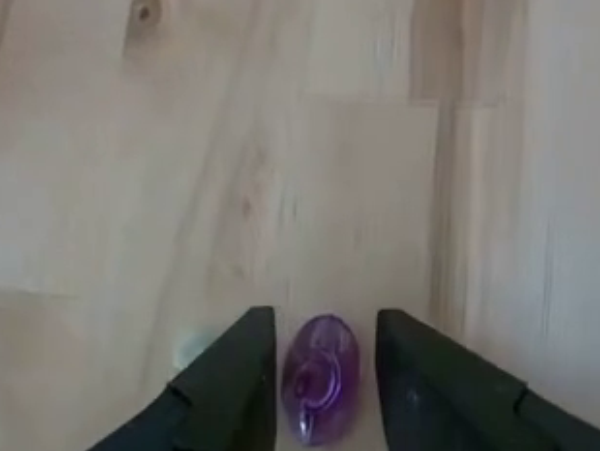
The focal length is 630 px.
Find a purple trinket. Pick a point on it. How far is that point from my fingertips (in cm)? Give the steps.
Where the fingertips would meet: pixel (328, 336), depth ≈ 11.0 cm
Purple trinket: pixel (320, 378), depth ≈ 11.5 cm
Ahead = object depth − fingertip depth = 11.5 − 11.0 = 0.5 cm
Right of the fingertips ≈ -0.1 cm
Down from the fingertips ≈ 0.9 cm
Straight-line distance = √(ahead² + right² + down²) = √(0.5² + (-0.1)² + 0.9²) = 1.0 cm
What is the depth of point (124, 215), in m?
0.134
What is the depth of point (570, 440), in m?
0.063
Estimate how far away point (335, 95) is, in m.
0.130
